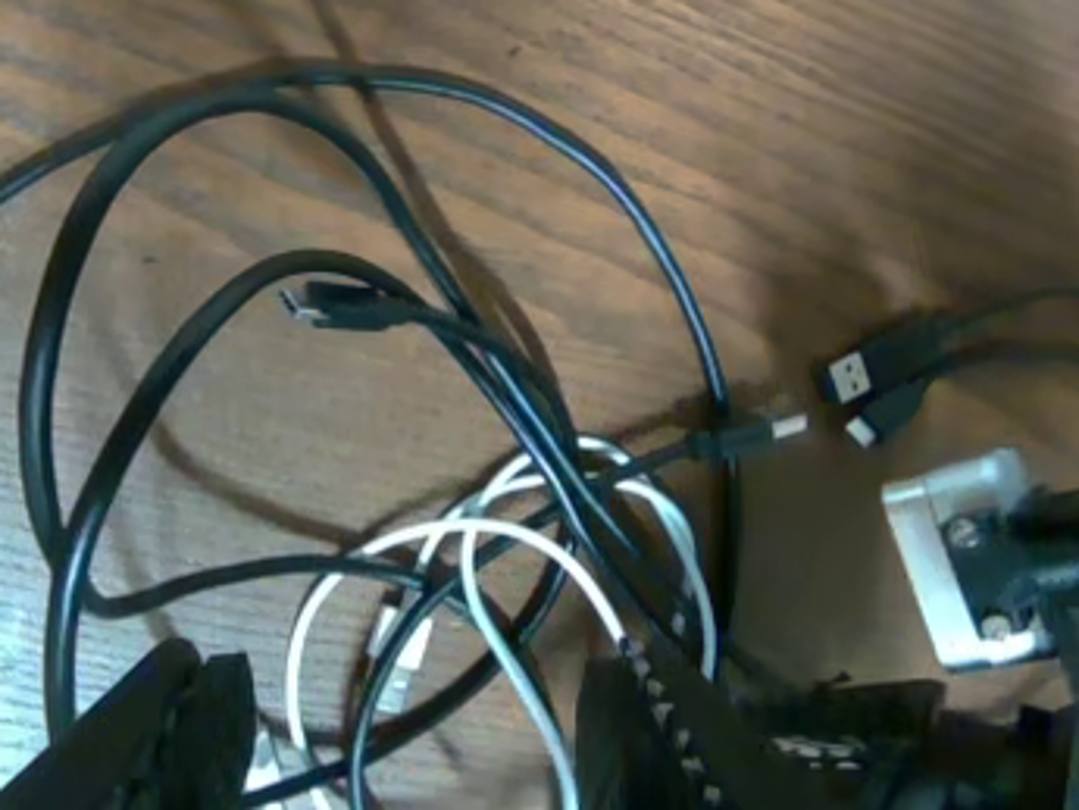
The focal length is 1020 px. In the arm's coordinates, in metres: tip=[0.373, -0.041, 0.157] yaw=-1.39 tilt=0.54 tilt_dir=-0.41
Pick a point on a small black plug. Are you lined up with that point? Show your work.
Small black plug: at (864, 383)
Going straight down, the gripper lands at: (199, 461)
Offset right in the image ~ 0.197 m
Offset up in the image ~ 0.019 m
Image right, in the arm's axes = (cos(yaw), sin(yaw)) = (cos(-1.39), sin(-1.39)) = (0.180, -0.984)
Image up, in the arm's axes = (-sin(yaw), cos(yaw)) = (0.984, 0.180)
Move = offset right * image right + offset up * image up = 0.197 * (0.180, -0.984) + 0.019 * (0.984, 0.180) = (0.054, -0.190) m
New position = tip + move = (0.373, -0.041) + (0.054, -0.190) = (0.427, -0.231) m
Distance to move = sqrt(0.054**2 + (-0.190)**2) = 0.198 m
Lined up (within 0.02 m)? 0.198 >= 0.02, so no
